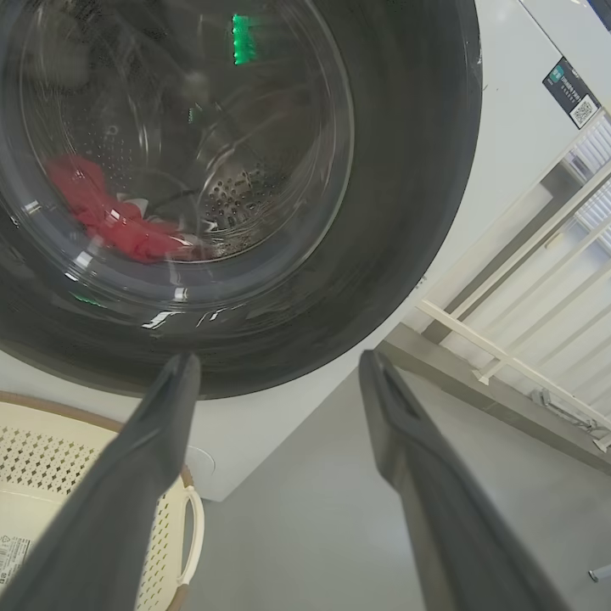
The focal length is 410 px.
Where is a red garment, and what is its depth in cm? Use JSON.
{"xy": [148, 240], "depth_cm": 45.8}
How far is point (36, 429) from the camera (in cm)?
48.6
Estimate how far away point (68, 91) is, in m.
0.385
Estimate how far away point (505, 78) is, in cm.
33.6
